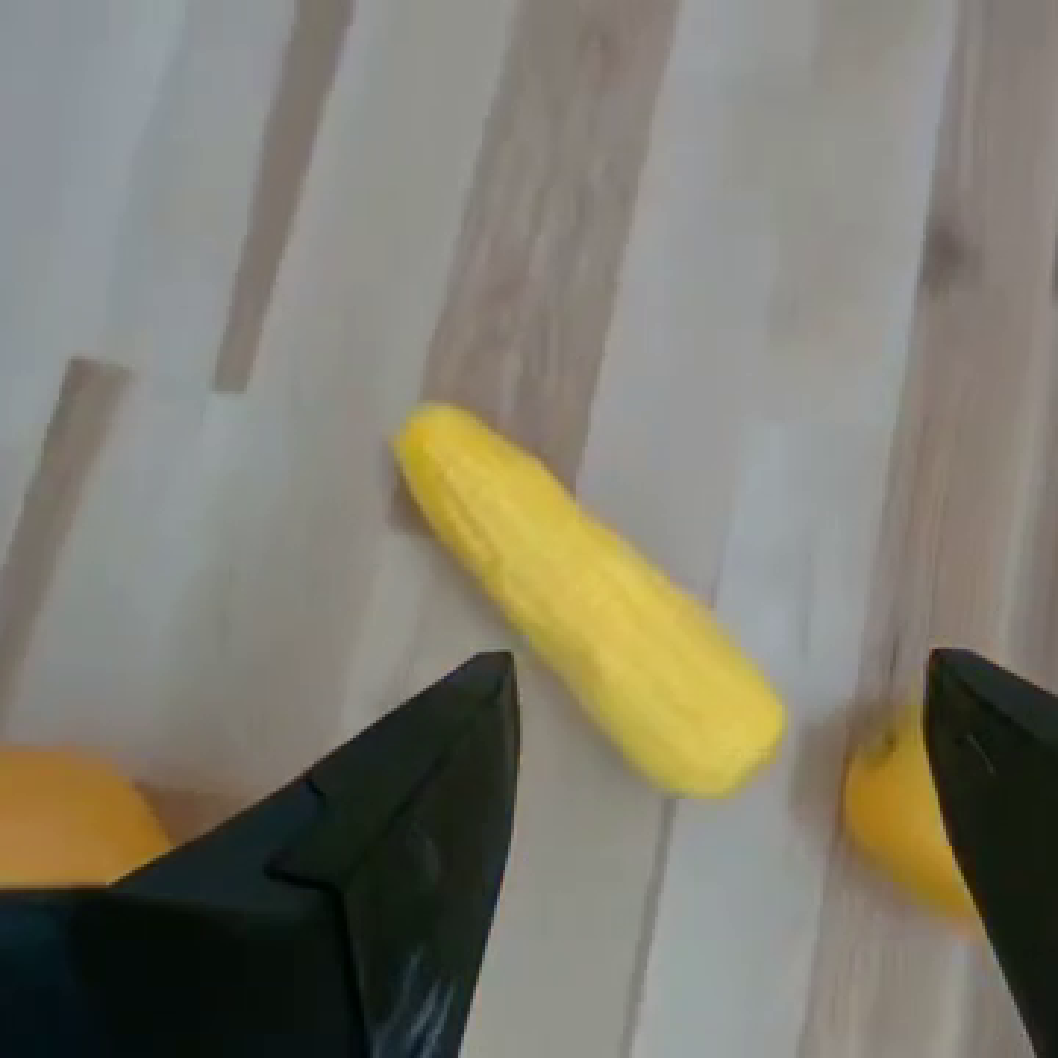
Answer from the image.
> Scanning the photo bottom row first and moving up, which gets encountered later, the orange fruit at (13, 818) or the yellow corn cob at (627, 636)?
The yellow corn cob
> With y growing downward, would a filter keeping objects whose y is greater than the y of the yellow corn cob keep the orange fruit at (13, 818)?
Yes
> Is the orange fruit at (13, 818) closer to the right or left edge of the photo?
Left
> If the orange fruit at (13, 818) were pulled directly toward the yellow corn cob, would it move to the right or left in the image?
Right
